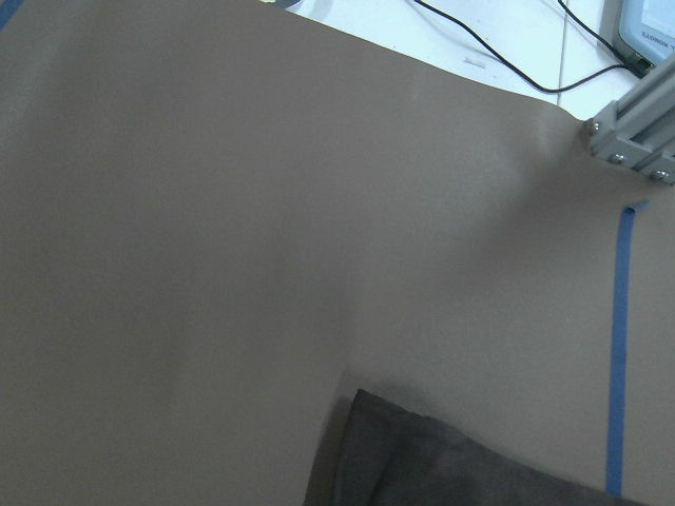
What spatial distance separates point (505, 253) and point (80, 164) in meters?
0.242

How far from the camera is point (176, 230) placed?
0.255 metres

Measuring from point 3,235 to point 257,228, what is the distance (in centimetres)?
12.2

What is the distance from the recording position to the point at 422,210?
291 millimetres

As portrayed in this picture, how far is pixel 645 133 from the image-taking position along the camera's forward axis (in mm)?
304

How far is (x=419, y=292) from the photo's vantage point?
272 mm

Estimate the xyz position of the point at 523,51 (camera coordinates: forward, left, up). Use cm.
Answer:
(51.4, -19.4, 21.5)

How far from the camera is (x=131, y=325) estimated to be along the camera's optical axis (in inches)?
9.20

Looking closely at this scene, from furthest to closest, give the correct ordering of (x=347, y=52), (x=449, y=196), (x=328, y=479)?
(x=347, y=52) > (x=449, y=196) > (x=328, y=479)

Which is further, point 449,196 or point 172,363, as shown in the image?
point 449,196

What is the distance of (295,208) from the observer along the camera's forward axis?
0.274 meters

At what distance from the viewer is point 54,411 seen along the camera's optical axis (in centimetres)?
21.4

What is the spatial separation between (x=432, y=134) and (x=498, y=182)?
5.2 cm

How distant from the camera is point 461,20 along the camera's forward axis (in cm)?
51.0

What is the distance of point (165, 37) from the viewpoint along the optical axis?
0.971ft

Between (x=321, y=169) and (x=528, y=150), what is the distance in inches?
5.60

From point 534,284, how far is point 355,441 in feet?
0.459

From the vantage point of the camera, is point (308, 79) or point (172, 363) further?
point (308, 79)

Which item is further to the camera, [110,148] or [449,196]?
[449,196]

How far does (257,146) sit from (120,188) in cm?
7.8

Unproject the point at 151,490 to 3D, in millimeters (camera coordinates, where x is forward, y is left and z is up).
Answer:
(211, 81, -102)

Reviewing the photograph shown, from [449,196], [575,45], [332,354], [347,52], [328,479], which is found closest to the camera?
[328,479]

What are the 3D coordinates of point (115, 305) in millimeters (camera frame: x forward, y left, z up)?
(236, 107, -24)
